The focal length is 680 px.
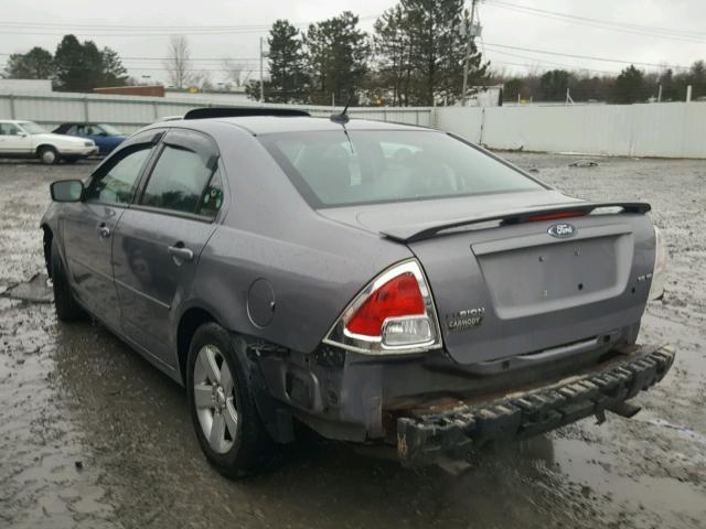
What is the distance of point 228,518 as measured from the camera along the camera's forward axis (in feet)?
9.12

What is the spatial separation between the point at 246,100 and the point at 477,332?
2444 inches

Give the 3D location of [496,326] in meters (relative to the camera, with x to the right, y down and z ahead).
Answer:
(0.53, 0.23, 2.54)

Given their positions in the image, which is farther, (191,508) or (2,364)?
(2,364)

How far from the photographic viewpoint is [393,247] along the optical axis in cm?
244

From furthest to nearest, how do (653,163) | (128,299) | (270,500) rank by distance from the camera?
(653,163)
(128,299)
(270,500)

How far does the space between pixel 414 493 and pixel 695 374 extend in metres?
2.41

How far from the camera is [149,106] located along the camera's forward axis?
32.9 m

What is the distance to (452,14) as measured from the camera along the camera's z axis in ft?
176

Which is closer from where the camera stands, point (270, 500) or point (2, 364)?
point (270, 500)

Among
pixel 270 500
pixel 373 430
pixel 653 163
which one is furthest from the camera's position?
pixel 653 163

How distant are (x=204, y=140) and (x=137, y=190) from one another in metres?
0.70

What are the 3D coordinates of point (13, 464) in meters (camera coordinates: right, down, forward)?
(-1.61, 0.95, 3.25)

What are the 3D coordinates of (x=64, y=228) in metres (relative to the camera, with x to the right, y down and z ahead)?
(-2.08, -0.26, 4.95)

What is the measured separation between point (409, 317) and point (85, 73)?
7447cm

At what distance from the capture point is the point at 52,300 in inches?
242

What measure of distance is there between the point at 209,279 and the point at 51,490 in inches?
45.8

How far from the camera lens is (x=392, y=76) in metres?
55.7

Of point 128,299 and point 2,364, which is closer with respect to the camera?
point 128,299

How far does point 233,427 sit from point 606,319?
65.5 inches

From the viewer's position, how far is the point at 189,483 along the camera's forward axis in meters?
3.06

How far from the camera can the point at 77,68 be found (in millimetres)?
68438

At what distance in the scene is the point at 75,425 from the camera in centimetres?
365
